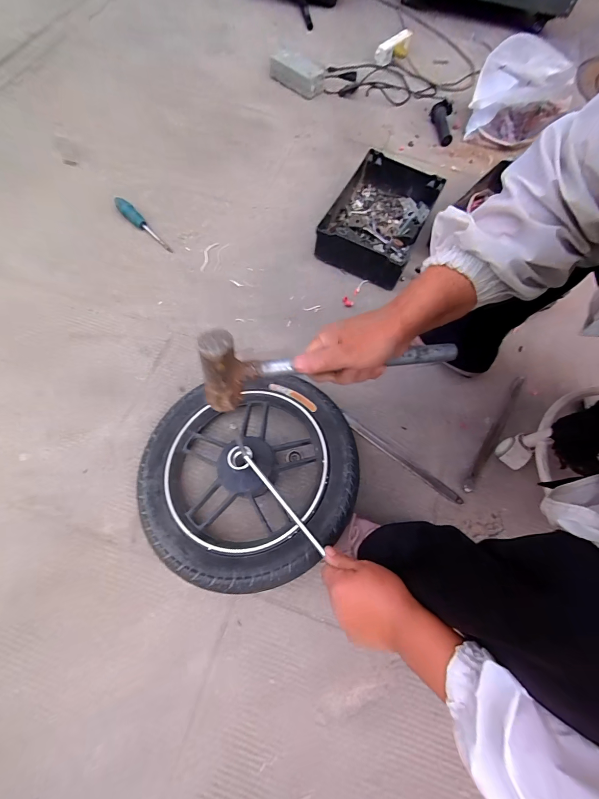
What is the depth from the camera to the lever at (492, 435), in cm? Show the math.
Edges: (523, 378), (464, 492)
True size parallel to the image plane: about 25.7 cm
Apparent size = sqrt((523 - 464)^2 + (492 - 378)^2) = 128 px
Focal length: about 330 px
Depth = focal length * true size / apparent size = 330 * 25.7 / 128 = 66.3 cm
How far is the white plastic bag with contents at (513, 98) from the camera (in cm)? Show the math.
Edges: (540, 37), (503, 147)
True size parallel to the image plane: about 32.9 cm
Apparent size = sqrt((540 - 503)^2 + (147 - 37)^2) = 116 px
Depth = focal length * true size / apparent size = 330 * 32.9 / 116 = 93.6 cm
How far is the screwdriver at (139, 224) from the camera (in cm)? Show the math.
Edges: (117, 197), (169, 252)
True size parallel to the image plane: about 17.7 cm
Apparent size = sqrt((169 - 117)^2 + (252 - 197)^2) = 76 px
Depth = focal length * true size / apparent size = 330 * 17.7 / 76 = 76.9 cm
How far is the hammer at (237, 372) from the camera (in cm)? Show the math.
Edges: (199, 357), (456, 357)
True size parallel to the image plane: about 28.4 cm
Apparent size = 456 - 199 = 257 px
Depth = focal length * true size / apparent size = 330 * 28.4 / 257 = 36.5 cm
